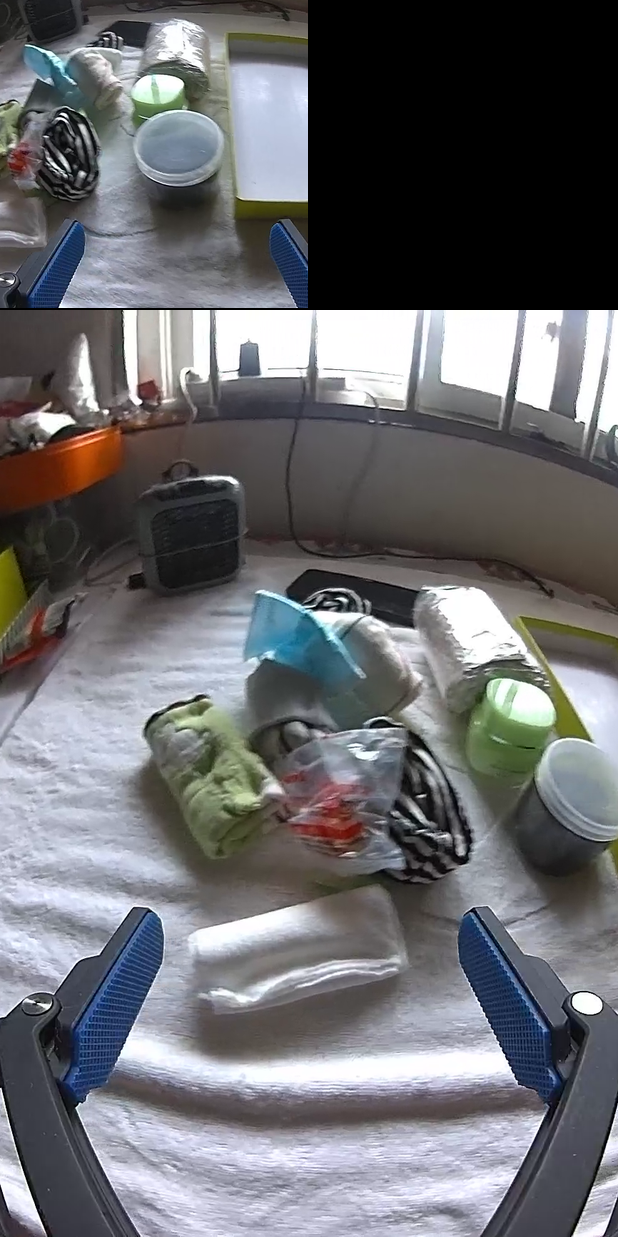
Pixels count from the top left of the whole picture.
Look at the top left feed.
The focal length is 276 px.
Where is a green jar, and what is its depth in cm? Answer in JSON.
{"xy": [159, 96], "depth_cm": 25.1}
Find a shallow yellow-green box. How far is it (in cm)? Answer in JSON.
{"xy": [300, 118], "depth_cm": 29.6}
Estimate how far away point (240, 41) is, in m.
0.380
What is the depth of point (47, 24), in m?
0.461
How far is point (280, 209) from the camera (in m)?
0.206
